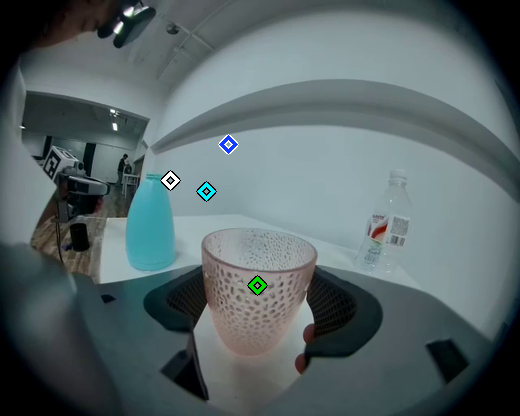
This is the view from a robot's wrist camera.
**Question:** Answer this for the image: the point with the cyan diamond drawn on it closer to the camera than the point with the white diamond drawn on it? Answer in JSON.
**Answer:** {"estimate": true}

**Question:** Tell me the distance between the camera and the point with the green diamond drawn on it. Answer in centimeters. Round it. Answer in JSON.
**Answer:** {"estimate_cm": 5}

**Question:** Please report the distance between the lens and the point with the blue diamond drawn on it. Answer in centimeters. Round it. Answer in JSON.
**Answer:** {"estimate_cm": 87}

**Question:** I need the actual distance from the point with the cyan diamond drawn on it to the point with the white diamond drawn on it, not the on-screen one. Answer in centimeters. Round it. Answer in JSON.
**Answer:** {"estimate_cm": 98}

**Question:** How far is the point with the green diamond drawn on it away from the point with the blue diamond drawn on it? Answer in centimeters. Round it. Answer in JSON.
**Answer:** {"estimate_cm": 100}

